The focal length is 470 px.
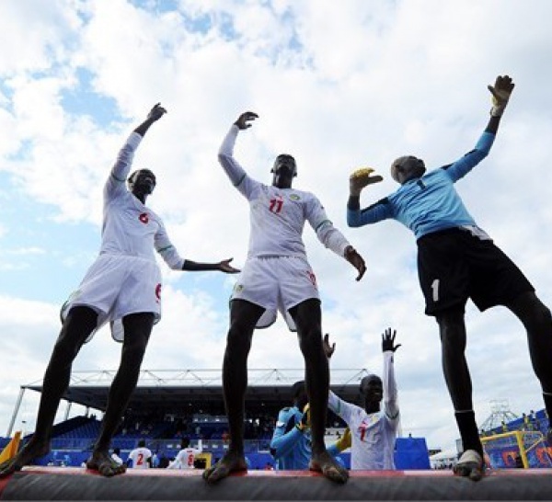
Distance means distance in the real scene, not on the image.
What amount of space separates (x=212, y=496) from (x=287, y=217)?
1903 millimetres

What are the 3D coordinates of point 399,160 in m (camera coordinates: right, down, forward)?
(1.05, -0.77, 3.98)

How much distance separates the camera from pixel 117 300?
11.1 ft

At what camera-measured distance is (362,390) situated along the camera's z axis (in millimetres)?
5746

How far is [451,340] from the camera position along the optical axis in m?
2.89

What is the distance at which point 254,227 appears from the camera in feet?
11.4

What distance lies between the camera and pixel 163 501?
239cm

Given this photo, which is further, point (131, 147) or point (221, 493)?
point (131, 147)

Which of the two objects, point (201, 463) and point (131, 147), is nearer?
point (131, 147)

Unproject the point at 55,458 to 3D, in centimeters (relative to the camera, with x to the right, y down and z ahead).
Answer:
(-961, 904, 2048)

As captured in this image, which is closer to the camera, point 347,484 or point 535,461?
point 347,484

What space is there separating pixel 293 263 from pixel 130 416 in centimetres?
3861

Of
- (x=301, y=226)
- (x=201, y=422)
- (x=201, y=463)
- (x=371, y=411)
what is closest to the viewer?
(x=301, y=226)

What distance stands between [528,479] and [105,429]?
2.51 metres

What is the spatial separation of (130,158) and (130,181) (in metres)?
0.52

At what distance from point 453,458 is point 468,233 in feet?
87.4

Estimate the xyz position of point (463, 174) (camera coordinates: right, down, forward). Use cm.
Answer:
(148, -61, 372)

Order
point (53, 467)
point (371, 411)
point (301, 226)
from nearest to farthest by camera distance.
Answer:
point (53, 467) < point (301, 226) < point (371, 411)

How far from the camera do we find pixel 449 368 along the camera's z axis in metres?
2.84

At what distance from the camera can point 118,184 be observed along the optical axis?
3762 mm

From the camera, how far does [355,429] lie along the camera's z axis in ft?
17.2

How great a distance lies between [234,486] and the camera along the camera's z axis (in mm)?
2391

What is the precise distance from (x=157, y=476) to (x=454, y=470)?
1.56m
